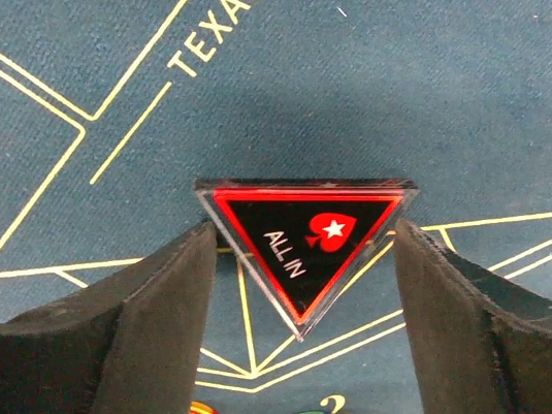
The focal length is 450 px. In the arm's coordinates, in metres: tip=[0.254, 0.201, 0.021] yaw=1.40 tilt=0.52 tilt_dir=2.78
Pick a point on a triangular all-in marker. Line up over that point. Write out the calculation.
Triangular all-in marker: pixel (305, 237)
Spot straight below the gripper: (301, 255)
Error right in the image ≈ 0.001 m
Error up in the image ≈ 0.006 m
Image right, in the arm's axes = (cos(yaw), sin(yaw)) = (cos(1.40), sin(1.40)) = (0.170, 0.985)
Image up, in the arm's axes = (-sin(yaw), cos(yaw)) = (-0.985, 0.170)
Move = error right * image right + error up * image up = 0.001 * (0.170, 0.985) + 0.006 * (-0.985, 0.170) = (-0.006, 0.002) m
Goal = tip + move = (0.254, 0.201) + (-0.006, 0.002) = (0.248, 0.203) m
Length of the move = sqrt((-0.006)^2 + 0.002^2) = 0.006 m
Already lined up (within 0.02 m)? 0.006 < 0.02, so yes
